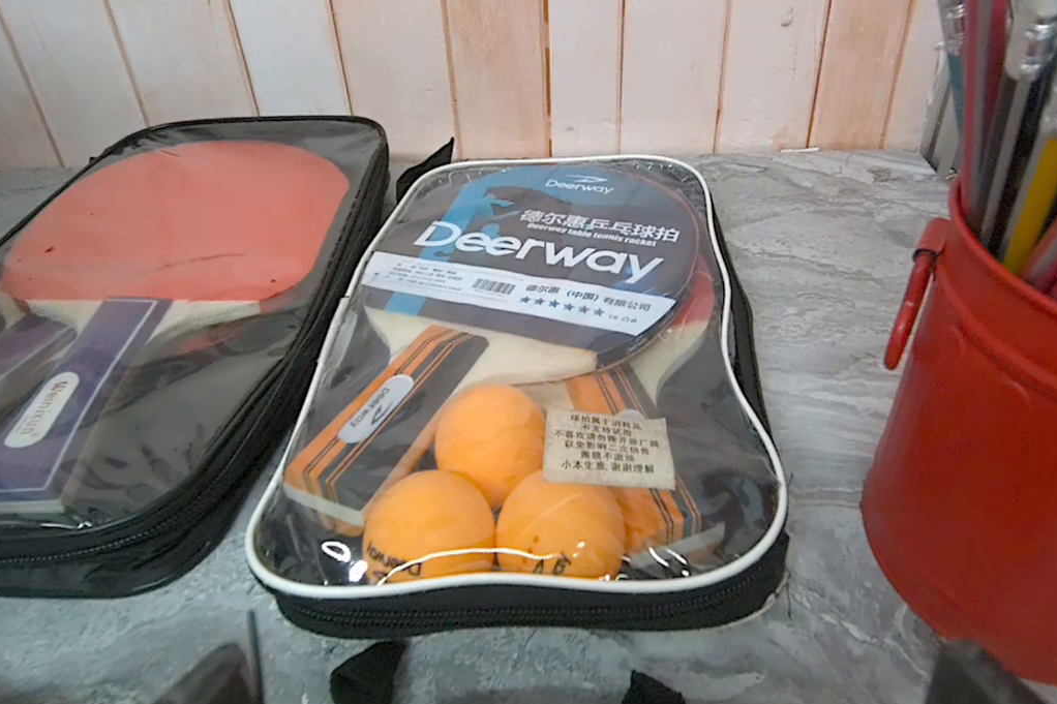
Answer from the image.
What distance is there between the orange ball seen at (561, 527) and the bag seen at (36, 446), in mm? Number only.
187
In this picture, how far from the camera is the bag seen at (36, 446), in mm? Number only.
240
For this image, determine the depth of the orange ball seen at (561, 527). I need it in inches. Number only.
8.2
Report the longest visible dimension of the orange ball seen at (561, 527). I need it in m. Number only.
0.039
